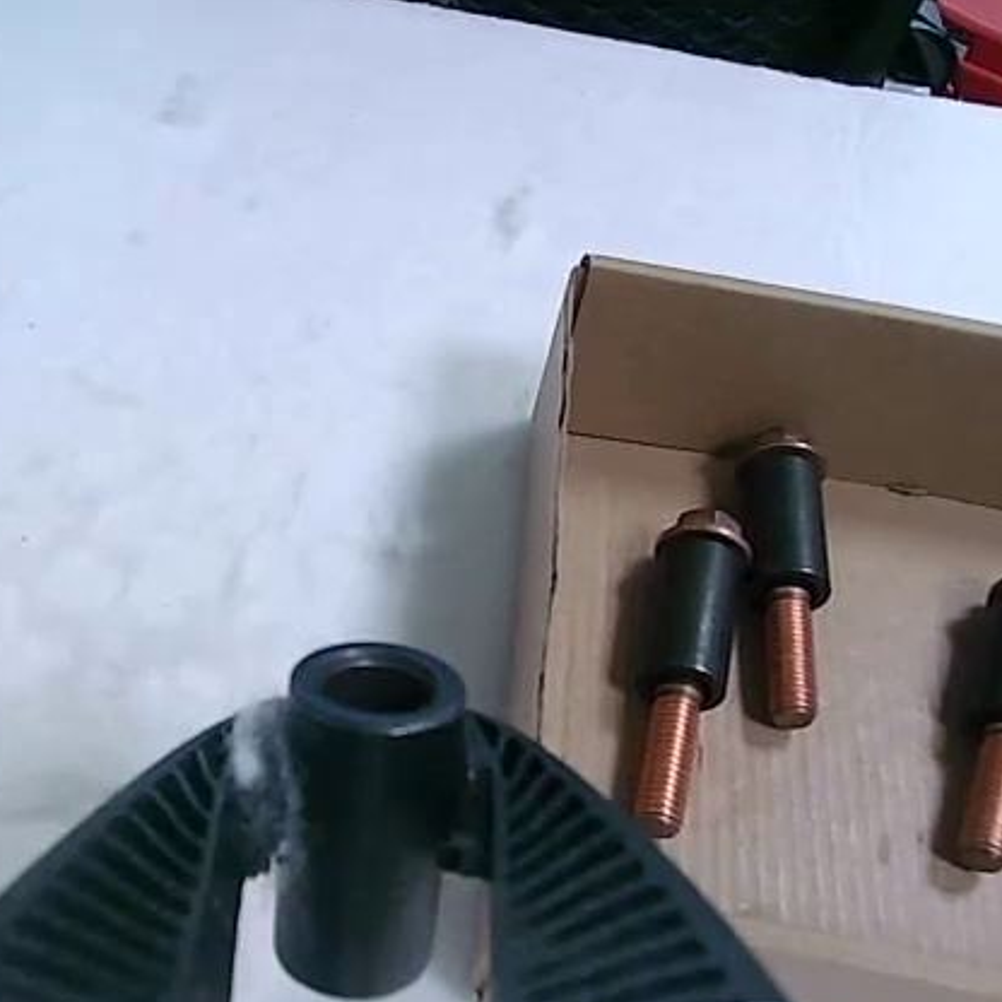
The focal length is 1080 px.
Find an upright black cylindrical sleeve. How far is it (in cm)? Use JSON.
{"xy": [369, 844], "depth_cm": 11.9}
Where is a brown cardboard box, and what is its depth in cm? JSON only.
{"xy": [822, 352], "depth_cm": 23.9}
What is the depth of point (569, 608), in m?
0.242
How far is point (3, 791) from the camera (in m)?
0.211
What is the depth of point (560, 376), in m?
0.228
